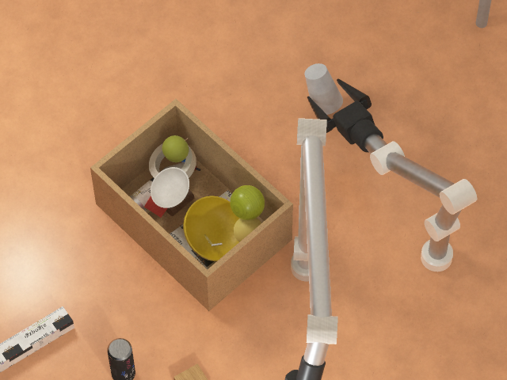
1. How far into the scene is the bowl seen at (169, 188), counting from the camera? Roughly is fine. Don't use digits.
Four hundred thirty-four centimetres
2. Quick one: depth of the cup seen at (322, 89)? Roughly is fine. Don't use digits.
Four hundred forty-seven centimetres
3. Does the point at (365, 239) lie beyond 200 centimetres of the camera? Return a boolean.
True
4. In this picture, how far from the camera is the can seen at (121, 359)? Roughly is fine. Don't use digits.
Four hundred twelve centimetres
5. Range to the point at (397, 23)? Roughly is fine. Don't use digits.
Four hundred sixty-nine centimetres
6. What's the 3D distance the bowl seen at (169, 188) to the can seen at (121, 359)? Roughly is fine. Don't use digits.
Forty-four centimetres
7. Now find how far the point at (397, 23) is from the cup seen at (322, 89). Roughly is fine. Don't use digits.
Thirty-four centimetres
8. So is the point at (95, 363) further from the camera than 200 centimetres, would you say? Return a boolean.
True
